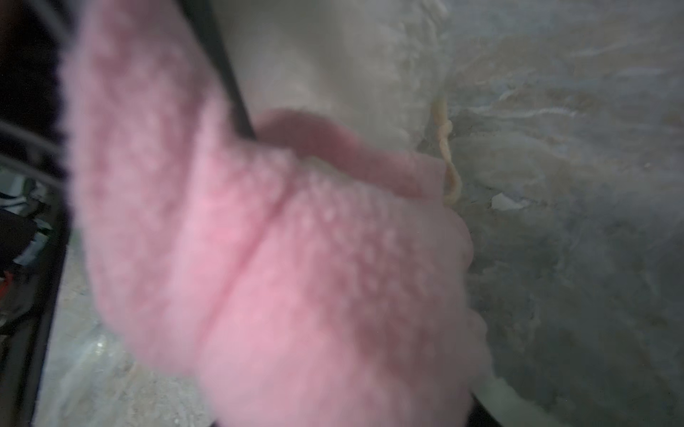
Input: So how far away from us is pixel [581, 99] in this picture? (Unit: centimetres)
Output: ~21.7 centimetres
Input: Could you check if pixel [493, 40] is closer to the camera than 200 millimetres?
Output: No
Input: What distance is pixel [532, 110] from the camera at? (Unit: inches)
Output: ~8.8 inches
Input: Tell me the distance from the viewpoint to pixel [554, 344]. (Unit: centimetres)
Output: ~13.7 centimetres
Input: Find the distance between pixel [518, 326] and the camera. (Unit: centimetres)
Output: ~14.5 centimetres
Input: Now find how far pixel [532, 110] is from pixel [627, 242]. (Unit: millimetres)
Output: ~128 millimetres
